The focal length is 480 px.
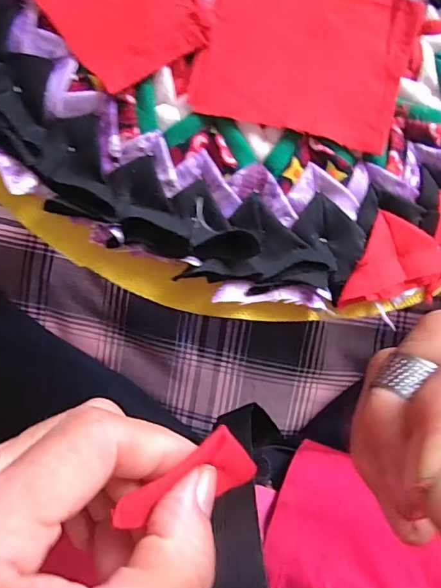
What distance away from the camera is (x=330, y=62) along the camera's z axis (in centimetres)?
17.1

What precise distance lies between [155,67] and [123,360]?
0.305 metres

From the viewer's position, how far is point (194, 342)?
0.426m

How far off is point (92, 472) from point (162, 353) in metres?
0.299

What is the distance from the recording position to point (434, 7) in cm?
17.9

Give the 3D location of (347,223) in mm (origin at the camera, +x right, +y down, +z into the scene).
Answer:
(45, -25, 174)

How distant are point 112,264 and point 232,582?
0.177 m

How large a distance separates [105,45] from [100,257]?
73mm

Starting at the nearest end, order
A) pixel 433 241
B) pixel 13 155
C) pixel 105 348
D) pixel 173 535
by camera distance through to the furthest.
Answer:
pixel 173 535, pixel 13 155, pixel 433 241, pixel 105 348

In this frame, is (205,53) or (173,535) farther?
(205,53)

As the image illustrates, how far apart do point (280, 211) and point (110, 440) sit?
96mm

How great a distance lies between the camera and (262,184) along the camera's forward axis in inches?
6.79

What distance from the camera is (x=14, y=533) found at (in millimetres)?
109

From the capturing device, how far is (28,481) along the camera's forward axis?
11.7cm

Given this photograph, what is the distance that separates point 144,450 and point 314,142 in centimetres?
12.0

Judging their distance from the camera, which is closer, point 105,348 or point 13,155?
point 13,155

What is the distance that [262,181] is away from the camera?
0.172 m

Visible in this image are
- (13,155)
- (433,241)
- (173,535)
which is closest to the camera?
(173,535)

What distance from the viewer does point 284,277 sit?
167mm

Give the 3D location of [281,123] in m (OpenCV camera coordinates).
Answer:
(0.021, -0.060, 0.170)

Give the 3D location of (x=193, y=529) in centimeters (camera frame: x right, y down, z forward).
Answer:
(-0.8, 6.8, 14.0)

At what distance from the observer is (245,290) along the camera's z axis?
0.554 ft

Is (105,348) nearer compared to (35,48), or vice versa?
(35,48)
